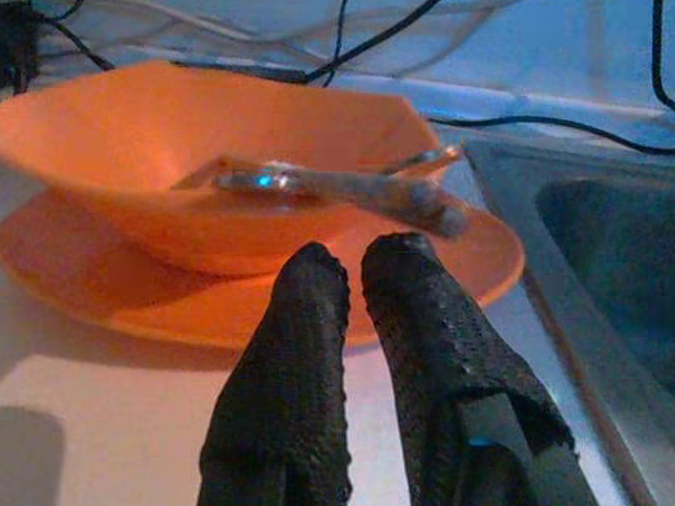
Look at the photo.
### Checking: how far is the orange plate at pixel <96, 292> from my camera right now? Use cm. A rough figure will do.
It's about 19 centimetres away.

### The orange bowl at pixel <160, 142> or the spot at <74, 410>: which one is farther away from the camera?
My answer is the orange bowl at pixel <160, 142>.

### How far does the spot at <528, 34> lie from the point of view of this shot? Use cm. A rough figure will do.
I'd say 46 centimetres.

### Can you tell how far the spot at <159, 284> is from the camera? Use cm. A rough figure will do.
Maybe 20 centimetres.

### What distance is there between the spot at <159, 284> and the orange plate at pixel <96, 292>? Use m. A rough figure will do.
Straight line: 0.02 metres.

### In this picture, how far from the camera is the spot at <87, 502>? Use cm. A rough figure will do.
The depth is 13 centimetres.

